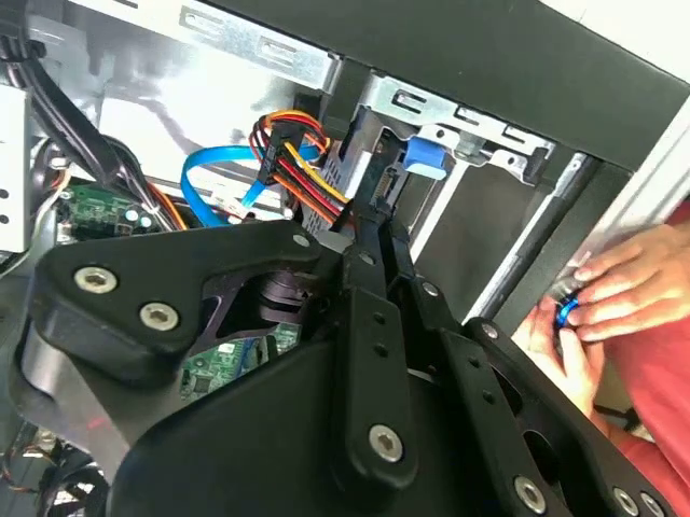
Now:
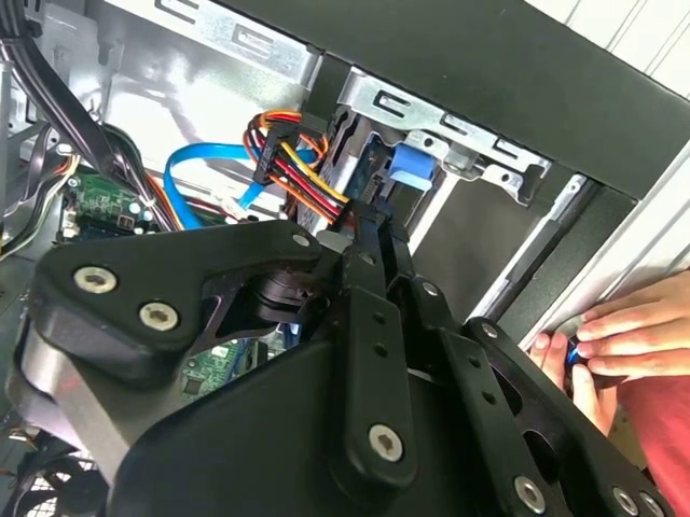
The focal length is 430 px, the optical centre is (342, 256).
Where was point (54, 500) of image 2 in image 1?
[80, 511]
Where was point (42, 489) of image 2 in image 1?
[65, 502]
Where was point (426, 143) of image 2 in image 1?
[438, 135]
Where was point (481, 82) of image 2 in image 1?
[492, 75]
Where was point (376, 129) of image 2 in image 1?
[388, 124]
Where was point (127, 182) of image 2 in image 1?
[128, 190]
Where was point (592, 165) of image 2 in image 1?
[591, 143]
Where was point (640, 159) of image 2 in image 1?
[635, 135]
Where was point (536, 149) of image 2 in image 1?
[541, 132]
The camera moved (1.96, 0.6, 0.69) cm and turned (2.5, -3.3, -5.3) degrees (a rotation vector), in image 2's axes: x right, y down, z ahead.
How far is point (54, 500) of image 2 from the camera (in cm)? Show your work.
Match in image 1: (80, 511)
Lens distortion: small
Without the rotation = (80, 511) rotated by (-2.5, 3.3, 5.3) degrees = (84, 503)
Disparity in x = 84 − 54 = 30 px
Pixels from centre = 84 − 342 = -258 px
Depth = (focal length × move right − pixels from centre × move ahead) ÷ disparity = (430 × 1.96 − (-258) × 0.69) ÷ 30 = (842.8 − (-178.02)) ÷ 30 = 1020.82 ÷ 30 = 34.0 cm
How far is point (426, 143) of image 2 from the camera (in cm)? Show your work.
Match in image 1: (438, 135)
Lens distortion: small
Without the rotation = (438, 135) rotated by (-2.5, 3.3, 5.3) degrees = (473, 164)
Disparity in x = 473 − 426 = 47 px
Pixels from centre = 473 − 342 = 131 px
Depth = (focal length × move right − pixels from centre × move ahead) ÷ disparity = (430 × 1.96 − 131 × 0.69) ÷ 47 = (842.8 − 90.39) ÷ 47 = 752.41 ÷ 47 = 16.0 cm
